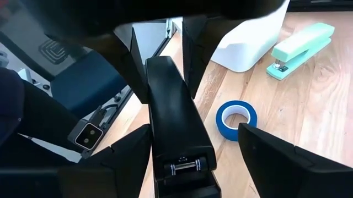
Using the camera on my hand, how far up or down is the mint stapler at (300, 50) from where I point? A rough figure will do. Up 3 cm.
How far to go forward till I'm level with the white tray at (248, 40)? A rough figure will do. About 21 cm.
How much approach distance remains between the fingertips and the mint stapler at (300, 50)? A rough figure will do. About 19 cm.
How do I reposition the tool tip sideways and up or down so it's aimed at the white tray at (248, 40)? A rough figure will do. Right 10 cm, then up 4 cm.
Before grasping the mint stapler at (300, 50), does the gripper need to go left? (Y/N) N.
